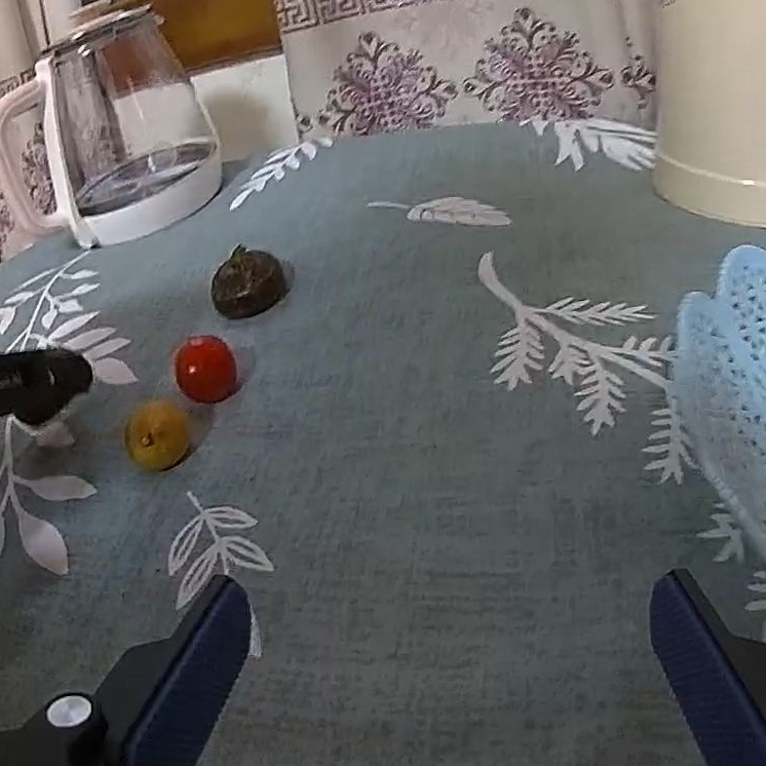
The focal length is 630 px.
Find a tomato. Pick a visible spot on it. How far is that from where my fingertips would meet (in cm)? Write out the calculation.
Where the fingertips would meet: at (454, 585), depth ≈ 12.9 cm
Tomato: at (207, 372), depth ≈ 25.9 cm
Ahead = object depth - fingertip depth = 25.9 - 12.9 = 13.0 cm
Right of the fingertips ≈ -10.5 cm
Down from the fingertips ≈ -5.3 cm
Total distance = √(ahead² + right² + down²) = √(13.0² + (-10.5)² + (-5.3)²) = 17.5 cm
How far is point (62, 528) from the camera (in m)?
0.217
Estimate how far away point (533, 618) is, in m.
0.168
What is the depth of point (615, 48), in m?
0.505
